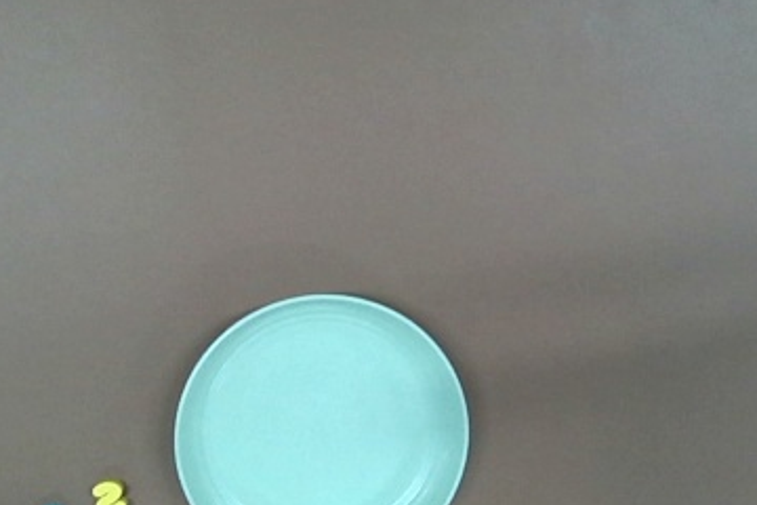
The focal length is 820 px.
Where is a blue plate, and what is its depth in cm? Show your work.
Position in the image: (322, 426)
Opposite edges: (175, 436), (467, 436)
Size in pixels = 467 - 175 = 292 px
Real size ≈ 19.8 cm
Distance from the camera = focal length · real size / size in pixels = 820 · 19.8 / 292 = 55.6 cm
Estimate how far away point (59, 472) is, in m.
0.558
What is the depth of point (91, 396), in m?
0.553
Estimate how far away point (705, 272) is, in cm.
58.5
